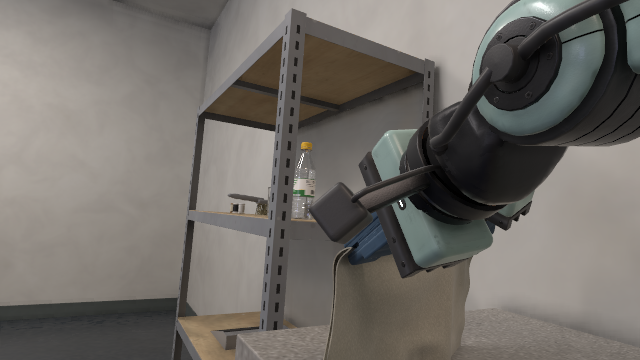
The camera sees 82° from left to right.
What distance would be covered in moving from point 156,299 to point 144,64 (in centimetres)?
235.4

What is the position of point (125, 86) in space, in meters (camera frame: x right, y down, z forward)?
(-1.911, -0.918, 3.597)

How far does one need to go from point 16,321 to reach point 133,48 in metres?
2.646

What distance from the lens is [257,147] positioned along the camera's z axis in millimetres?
2300

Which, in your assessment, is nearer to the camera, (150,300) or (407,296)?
(407,296)

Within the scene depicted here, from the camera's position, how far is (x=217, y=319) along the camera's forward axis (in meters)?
1.596

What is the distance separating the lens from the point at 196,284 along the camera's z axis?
3.327m

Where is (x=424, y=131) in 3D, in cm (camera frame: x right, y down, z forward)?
(6.5, -3.0, 22.7)

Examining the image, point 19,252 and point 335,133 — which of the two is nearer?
point 335,133

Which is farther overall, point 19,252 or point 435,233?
point 19,252

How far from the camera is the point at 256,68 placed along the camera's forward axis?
3.751 ft

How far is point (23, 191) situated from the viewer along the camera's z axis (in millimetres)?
3162

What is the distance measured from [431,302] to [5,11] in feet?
13.944

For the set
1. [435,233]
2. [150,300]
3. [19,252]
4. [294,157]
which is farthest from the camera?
[150,300]

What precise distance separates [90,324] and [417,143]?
12.215ft

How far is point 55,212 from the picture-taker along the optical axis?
3.267 m

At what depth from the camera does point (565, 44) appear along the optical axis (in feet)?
0.443

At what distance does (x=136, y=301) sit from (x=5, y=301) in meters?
0.994

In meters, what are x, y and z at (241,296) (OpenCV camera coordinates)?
(-0.484, 0.719, 2.259)

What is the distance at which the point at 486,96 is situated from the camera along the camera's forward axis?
16.6 cm

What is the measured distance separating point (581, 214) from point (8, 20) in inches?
168.95

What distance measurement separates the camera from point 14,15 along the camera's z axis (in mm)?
3193

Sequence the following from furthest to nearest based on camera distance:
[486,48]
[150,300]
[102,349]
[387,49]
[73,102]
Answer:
1. [150,300]
2. [73,102]
3. [102,349]
4. [387,49]
5. [486,48]
